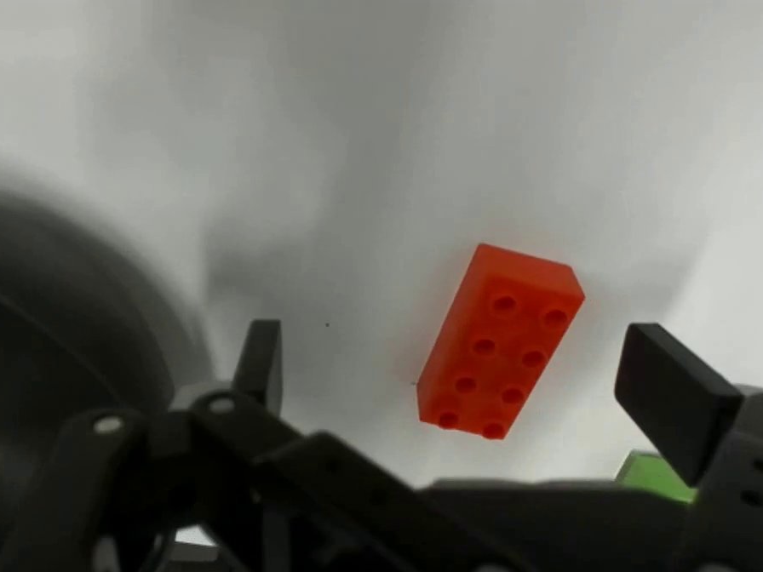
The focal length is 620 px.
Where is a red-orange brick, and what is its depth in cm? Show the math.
Position in the image: (506, 340)
Edge pixels: (461, 431), (537, 257)
Apparent size = sqrt((537 - 461)**2 + (431 - 257)**2) = 190 px
Physical size ~ 6.4 cm
Depth = focal length * physical size / apparent size = 620 * 6.4 / 190 = 20.9 cm
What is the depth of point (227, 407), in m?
0.11
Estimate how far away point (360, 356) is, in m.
0.23
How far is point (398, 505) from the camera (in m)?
0.08
